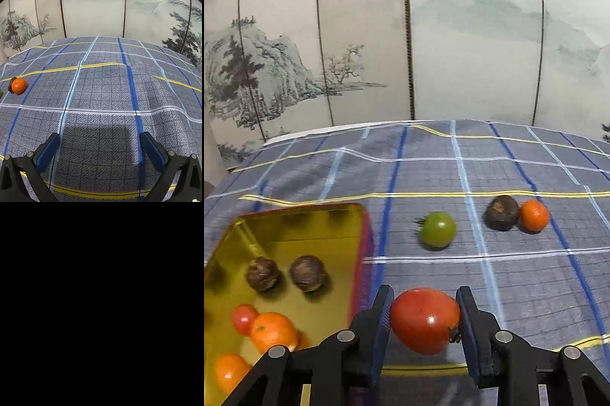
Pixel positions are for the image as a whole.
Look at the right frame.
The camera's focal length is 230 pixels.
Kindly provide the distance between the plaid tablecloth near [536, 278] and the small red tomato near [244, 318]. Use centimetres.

27.5 cm.

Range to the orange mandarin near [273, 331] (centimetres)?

14.0 cm.

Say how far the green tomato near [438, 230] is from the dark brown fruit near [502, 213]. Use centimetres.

8.0 cm.

